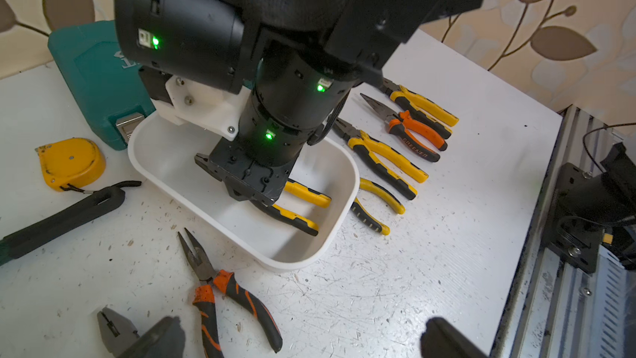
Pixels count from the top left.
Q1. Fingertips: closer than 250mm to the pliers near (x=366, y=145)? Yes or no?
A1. no

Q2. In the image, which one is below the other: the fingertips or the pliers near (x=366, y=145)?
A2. the fingertips

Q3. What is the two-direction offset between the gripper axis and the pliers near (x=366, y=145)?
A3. right by 95mm, down by 34mm

